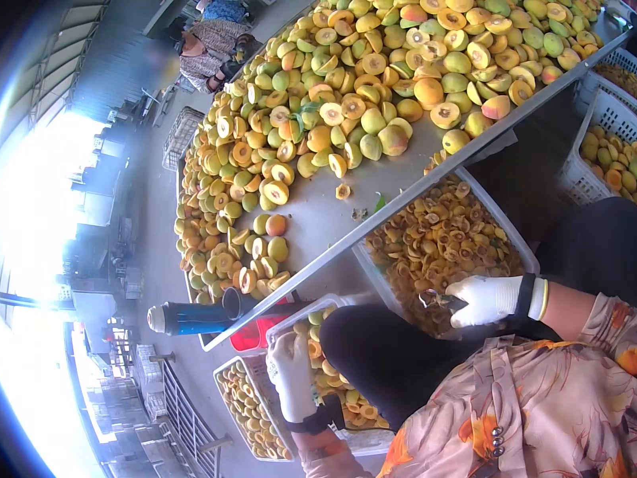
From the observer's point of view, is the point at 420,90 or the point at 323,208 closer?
the point at 420,90

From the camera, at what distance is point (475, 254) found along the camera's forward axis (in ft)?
1.58

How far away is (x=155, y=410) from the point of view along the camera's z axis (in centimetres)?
225.4

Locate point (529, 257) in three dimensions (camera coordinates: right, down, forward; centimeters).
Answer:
(44.3, 3.6, 37.7)

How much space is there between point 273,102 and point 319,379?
911 millimetres

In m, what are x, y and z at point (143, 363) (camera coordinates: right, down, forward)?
(-2.462, 1.621, 2.385)

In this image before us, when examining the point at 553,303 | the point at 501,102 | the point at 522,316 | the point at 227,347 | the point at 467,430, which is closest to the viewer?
the point at 467,430

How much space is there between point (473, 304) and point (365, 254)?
39.6cm

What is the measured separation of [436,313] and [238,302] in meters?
0.52

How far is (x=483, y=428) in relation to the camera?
5.78 inches

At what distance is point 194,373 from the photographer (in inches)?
71.69

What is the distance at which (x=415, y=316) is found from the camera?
563 millimetres

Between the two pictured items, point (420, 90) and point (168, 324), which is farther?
point (168, 324)

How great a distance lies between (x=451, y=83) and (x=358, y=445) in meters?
1.07

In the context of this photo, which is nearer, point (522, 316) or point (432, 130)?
point (522, 316)

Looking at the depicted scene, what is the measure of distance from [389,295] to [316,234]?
9.46 inches

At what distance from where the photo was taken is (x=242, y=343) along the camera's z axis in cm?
95.5

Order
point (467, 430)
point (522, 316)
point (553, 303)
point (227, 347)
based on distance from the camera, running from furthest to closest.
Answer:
point (227, 347) → point (522, 316) → point (553, 303) → point (467, 430)

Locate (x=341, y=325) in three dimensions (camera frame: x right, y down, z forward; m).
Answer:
(0.041, 0.166, 0.452)

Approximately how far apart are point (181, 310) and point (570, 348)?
0.81m

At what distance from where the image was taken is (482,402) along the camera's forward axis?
17.6 cm

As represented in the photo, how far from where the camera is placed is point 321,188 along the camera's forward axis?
23.11 inches

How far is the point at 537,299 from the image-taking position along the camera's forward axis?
21.3 centimetres
